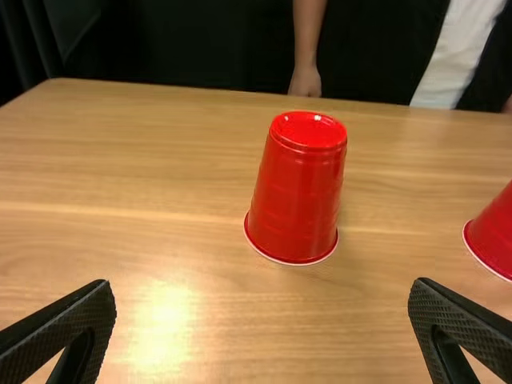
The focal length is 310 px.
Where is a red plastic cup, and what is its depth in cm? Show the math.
Pixel: (290, 226)
Endpoints: (288, 263), (302, 111)
Span in the image = √((302 − 288)² + (263 − 111)²) = 153 px
True span ≈ 13.4 cm
Depth = focal length × true span ÷ span in the image = 310 × 13.4 ÷ 153 = 27.2 cm
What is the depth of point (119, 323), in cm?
22.9
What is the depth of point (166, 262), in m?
0.276
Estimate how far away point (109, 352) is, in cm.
21.3
